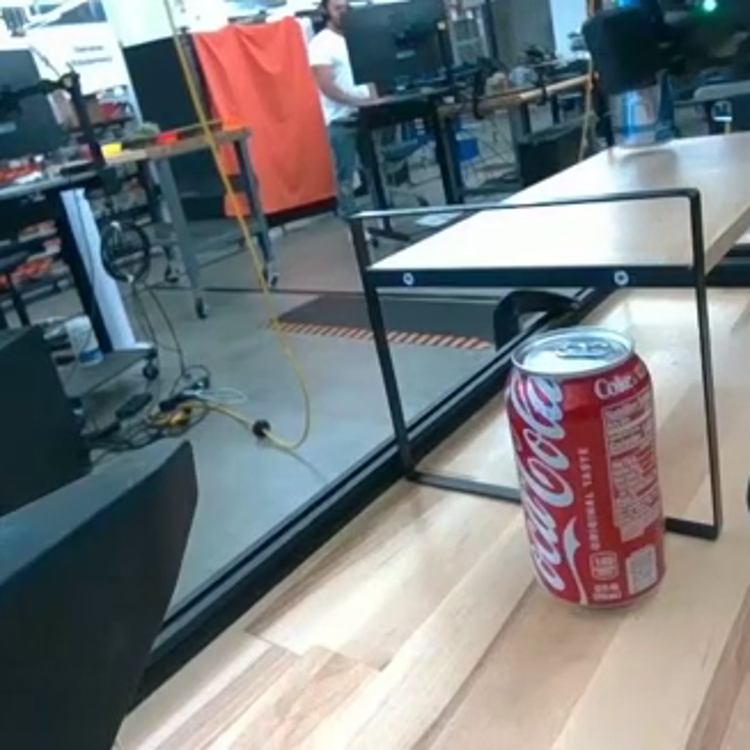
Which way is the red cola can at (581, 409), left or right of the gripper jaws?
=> I'd say right.
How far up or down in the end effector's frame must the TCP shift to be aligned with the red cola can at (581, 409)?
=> Move the gripper 0.075 m down.
